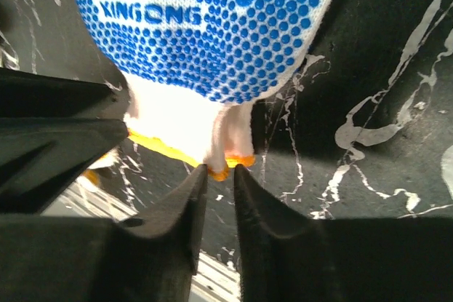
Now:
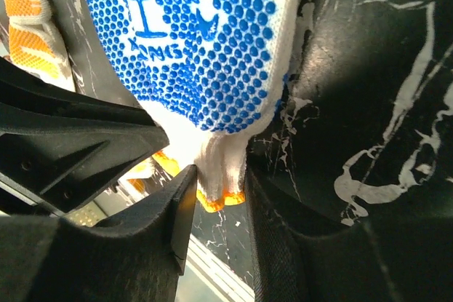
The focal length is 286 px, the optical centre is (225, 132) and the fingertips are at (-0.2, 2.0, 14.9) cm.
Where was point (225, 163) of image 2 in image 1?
[229, 132]
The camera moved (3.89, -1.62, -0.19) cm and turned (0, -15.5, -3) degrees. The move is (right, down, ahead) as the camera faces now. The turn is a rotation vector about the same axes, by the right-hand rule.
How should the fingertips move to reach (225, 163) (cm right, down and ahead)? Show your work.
Match in image 1: (229, 132)
Lens distortion: small
Corrected for the turn = (229, 132) rotated by (0, 15.5, 3) degrees = (309, 134)
Disparity in x = 309 − 225 = 84 px
Pixels from centre = 309 − 225 = 84 px
Depth = (focal length × move right − pixels from centre × move ahead) ÷ disparity = (286 × 3.89 − 84 × (-0.19)) ÷ 84 = (1112.54 − (-15.96)) ÷ 84 = 1128.5 ÷ 84 = 13.4 cm
Right of the camera = (x − centre x) × depth ÷ focal length = (225 − 225) × 13.4 ÷ 286 = 0.0 cm
Down from the camera = (y − centre y) × depth ÷ focal length = (163 − 132) × 13.4 ÷ 286 = 1.5 cm
Offset = (right, down, depth) − fingertips = (0.0, 1.5, 13.4) − (-0.2, 2.0, 14.9) = (0.2, -0.5, -1.5) cm
Between the fingers? maybe
